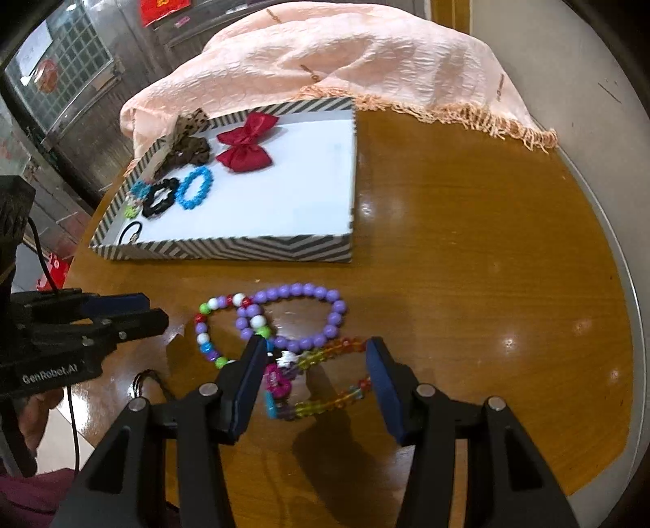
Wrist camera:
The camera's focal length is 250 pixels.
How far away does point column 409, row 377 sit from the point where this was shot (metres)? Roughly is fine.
Roughly 0.08m.
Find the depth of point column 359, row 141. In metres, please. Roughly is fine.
Roughly 0.26m.
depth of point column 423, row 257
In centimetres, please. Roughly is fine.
Roughly 18cm.
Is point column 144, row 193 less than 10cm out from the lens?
No.
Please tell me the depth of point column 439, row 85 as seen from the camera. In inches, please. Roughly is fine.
Roughly 9in.
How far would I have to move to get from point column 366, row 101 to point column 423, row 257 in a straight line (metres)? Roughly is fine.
Roughly 0.28m.
